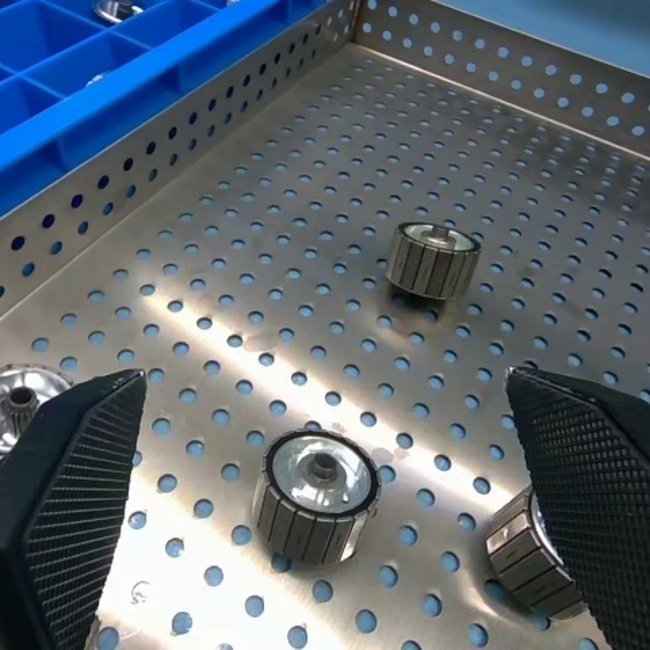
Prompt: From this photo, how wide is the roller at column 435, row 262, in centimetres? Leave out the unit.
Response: 3.7

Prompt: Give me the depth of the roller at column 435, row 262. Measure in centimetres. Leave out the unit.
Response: 23.5

